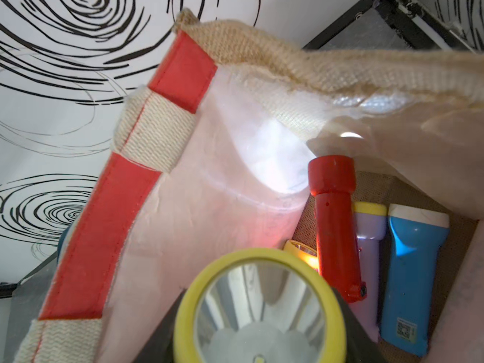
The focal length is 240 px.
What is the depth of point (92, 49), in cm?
31.3
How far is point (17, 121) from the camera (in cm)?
36.2
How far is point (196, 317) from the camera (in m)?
0.07
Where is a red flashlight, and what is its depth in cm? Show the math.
Position in the image: (330, 170)
Edges: (317, 231), (354, 227)
Size in the image = √((354 − 317)² + (231 − 227)²) = 37 px
Real size ≈ 3.2 cm
Distance from the camera = focal length × real size / size in the image = 240 × 3.2 / 37 = 20.8 cm
